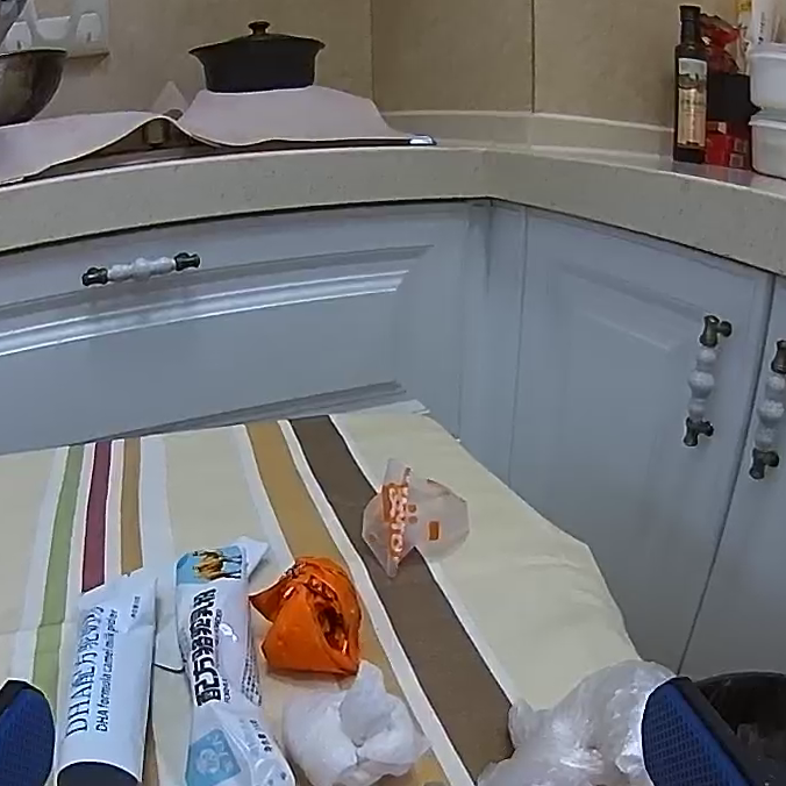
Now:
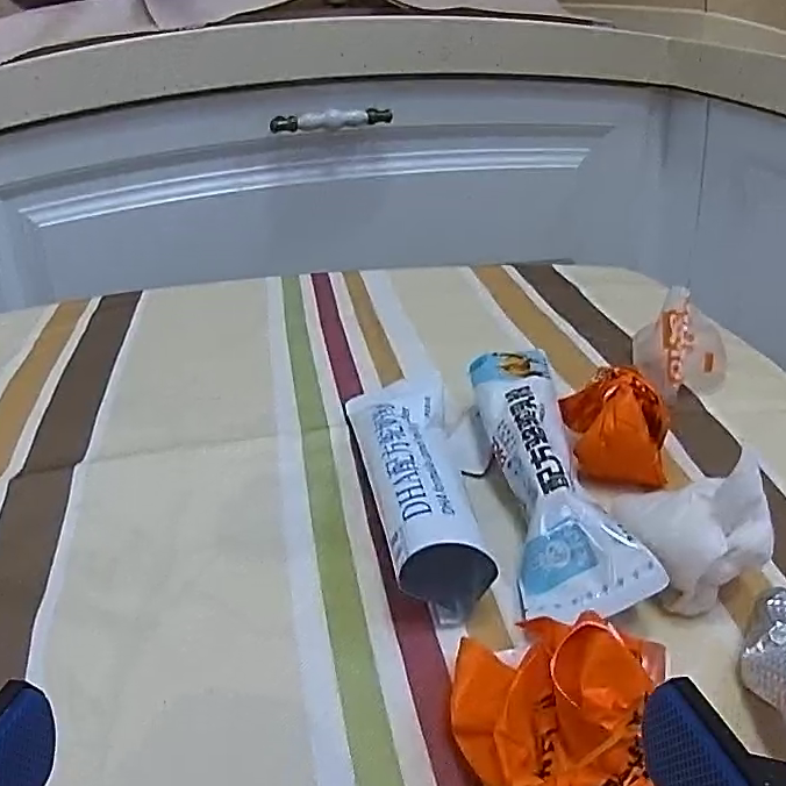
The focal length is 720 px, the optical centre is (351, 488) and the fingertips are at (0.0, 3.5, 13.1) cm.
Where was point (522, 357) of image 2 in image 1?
[218, 556]
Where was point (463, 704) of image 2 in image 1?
out of view
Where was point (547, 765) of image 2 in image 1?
out of view
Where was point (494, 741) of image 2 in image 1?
out of view
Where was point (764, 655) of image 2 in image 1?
out of view
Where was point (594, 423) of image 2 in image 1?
[277, 621]
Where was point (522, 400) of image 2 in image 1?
[203, 606]
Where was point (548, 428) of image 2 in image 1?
[221, 635]
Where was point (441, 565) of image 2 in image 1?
[89, 778]
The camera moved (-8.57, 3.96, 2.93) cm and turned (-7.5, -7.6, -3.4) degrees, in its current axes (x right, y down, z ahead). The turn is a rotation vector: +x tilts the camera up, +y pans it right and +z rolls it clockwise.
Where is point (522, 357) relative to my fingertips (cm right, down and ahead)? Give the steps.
Same point in image 1: (218, 556)
Lens distortion: small
Corrected for the turn = (218, 556) rotated by (7.5, 7.6, 3.4) degrees = (314, 456)
Shift in x = 314 - 522 = -208 px
Pixels from centre = 314 - 351 = -37 px
Depth = (focal length * move right - pixels from centre * move ahead) / shift = (720 * (-8.57) - (-37) * 2.93) / (-208) = (-6170.4 - (-108.41)) / (-208) = -6061.99 / (-208) = 29.1 cm
Right of the camera ≈ 7.1 cm
Down from the camera ≈ -5.5 cm
From the fingertips = (right, down, depth) - fingertips = (7.1, -5.5, 29.1) - (0.0, 3.5, 13.1) = (7.1, -9.0, 16.0) cm
Between the fingers? no
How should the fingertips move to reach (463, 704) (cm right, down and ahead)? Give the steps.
Same point in image 1: out of view, so can't triangulate
Depth by eye ≈ 17.4 cm
Right of the camera ≈ 2.8 cm
Down from the camera ≈ 5.4 cm
From the fingertips = (right, down, depth) - fingertips = (2.8, 5.4, 17.4) - (0.0, 3.5, 13.1) = (2.8, 1.9, 4.3) cm
Between the fingers? no
